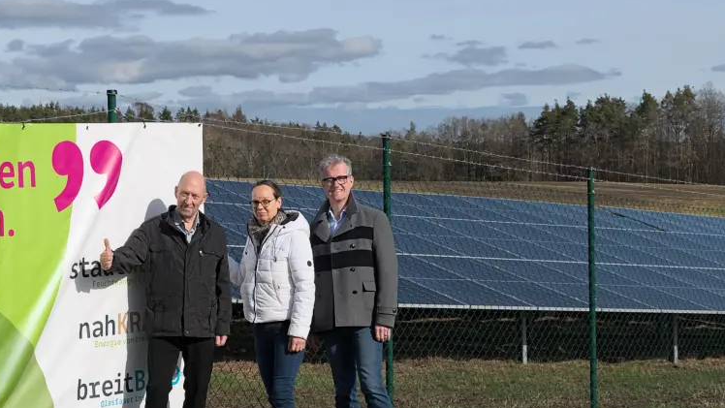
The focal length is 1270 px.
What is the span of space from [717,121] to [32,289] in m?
66.0

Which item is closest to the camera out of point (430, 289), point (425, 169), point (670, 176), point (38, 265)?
point (38, 265)

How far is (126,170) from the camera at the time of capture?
791cm

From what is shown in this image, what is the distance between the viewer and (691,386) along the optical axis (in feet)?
49.3

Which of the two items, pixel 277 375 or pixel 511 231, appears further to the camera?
pixel 511 231

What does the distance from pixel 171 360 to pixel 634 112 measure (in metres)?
72.3

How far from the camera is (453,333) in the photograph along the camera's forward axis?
17395 millimetres

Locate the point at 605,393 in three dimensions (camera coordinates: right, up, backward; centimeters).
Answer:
(259, -203, -1389)

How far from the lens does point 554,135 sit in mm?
63101

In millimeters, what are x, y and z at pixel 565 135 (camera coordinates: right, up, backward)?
(10487, 3572, -67070)

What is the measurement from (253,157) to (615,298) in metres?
8.77

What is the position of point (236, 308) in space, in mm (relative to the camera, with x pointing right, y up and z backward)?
(-1835, -1530, -18531)

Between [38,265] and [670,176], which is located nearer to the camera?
[38,265]

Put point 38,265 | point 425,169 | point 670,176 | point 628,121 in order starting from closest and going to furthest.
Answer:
point 38,265
point 425,169
point 670,176
point 628,121

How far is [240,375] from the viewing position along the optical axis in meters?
13.7

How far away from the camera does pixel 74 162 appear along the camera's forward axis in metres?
7.64

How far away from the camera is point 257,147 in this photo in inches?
379

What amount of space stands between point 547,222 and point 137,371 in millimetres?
14388

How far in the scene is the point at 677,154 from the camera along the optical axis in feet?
207

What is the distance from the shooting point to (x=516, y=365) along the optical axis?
52.7 feet

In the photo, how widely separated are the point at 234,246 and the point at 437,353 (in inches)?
133

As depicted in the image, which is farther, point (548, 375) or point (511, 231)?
point (511, 231)

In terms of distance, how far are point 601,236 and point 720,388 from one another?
6739mm
